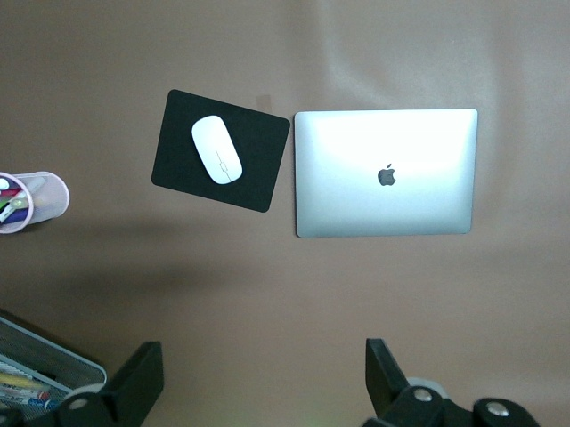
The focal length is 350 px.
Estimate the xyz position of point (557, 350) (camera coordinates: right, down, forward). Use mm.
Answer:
(506, 251, 644)

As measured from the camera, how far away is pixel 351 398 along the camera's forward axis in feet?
2.16

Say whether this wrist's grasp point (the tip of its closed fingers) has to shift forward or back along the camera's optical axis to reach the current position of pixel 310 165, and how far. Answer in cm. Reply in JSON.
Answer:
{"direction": "forward", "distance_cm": 41.2}

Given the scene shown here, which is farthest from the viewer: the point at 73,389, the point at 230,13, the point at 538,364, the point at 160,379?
the point at 538,364

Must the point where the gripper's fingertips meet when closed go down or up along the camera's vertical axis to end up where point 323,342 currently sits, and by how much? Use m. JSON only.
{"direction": "down", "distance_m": 0.169}

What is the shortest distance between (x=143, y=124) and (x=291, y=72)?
258 millimetres

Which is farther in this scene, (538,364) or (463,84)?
(538,364)

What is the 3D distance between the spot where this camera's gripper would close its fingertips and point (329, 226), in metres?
0.44

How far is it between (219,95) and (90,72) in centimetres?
21.2

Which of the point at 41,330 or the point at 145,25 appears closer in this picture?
the point at 145,25

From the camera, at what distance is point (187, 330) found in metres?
0.63

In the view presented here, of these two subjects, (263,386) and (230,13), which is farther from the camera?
(263,386)

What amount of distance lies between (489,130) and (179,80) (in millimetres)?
521

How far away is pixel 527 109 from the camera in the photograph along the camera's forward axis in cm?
57.0

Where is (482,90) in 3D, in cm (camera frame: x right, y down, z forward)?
(32.1, -21.0, 56.4)

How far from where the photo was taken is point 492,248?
61.0 cm

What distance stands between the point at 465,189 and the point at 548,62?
24.0 cm

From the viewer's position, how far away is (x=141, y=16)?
1.778 ft

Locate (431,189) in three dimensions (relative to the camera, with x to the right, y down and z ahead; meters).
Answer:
(0.244, -0.048, 0.585)

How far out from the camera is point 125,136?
574 millimetres

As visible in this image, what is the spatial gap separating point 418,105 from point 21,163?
67.3 cm

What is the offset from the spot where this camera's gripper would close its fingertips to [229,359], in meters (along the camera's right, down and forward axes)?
(-0.099, 0.204, 0.478)

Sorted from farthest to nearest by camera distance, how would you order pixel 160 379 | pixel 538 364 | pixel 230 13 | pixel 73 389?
pixel 538 364 > pixel 73 389 > pixel 230 13 > pixel 160 379

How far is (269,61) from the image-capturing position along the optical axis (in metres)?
0.56

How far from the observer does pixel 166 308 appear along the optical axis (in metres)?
0.62

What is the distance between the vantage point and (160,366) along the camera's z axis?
0.490 ft

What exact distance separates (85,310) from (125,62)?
43.8 cm
